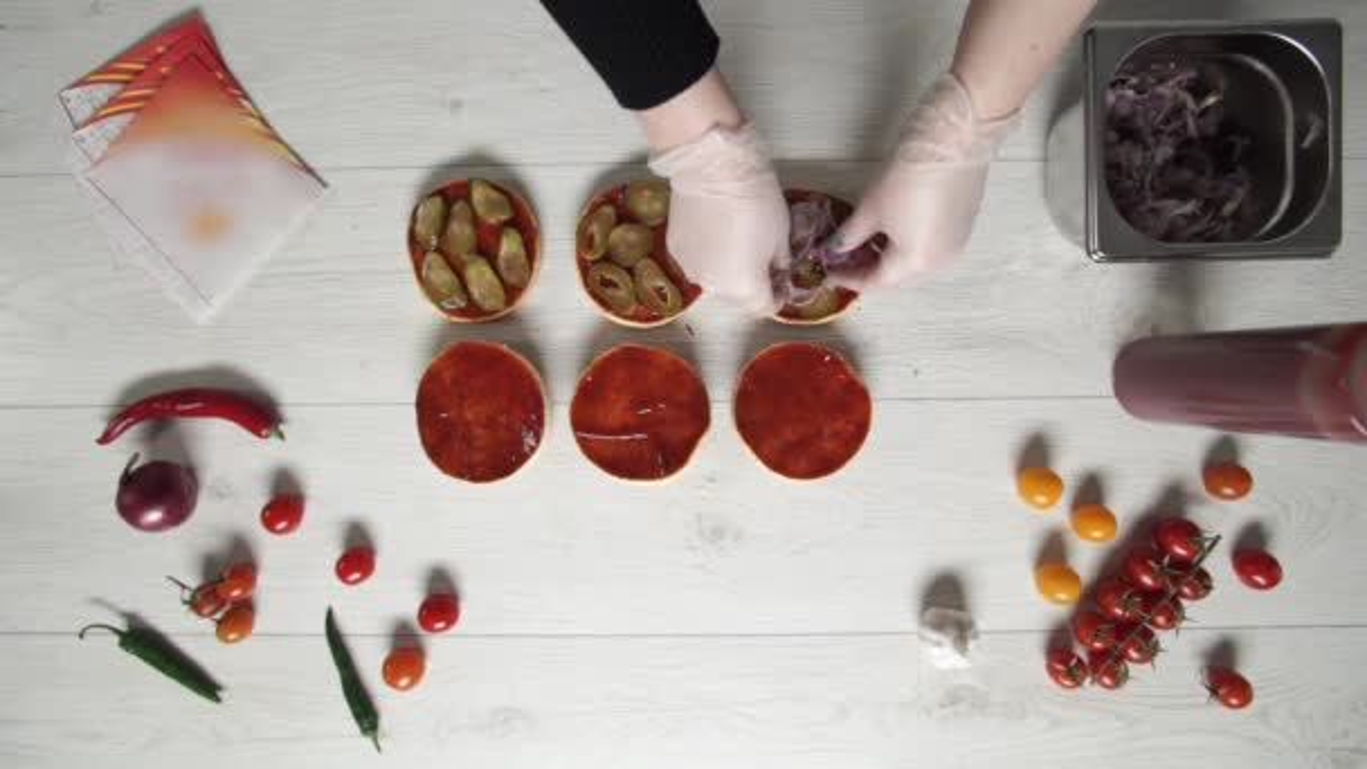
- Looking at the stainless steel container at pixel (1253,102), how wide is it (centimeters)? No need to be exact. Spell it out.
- sixteen centimetres
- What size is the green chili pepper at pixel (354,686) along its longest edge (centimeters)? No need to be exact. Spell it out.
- twelve centimetres
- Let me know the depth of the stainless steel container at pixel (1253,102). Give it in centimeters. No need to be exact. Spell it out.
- sixty-eight centimetres
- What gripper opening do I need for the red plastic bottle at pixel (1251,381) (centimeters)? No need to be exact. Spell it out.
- six centimetres
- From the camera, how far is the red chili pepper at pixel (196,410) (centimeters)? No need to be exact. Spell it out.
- seventy-three centimetres
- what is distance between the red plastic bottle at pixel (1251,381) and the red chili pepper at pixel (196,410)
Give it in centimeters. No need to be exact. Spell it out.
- seventy-three centimetres
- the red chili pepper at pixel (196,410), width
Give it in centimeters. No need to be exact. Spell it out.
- two centimetres
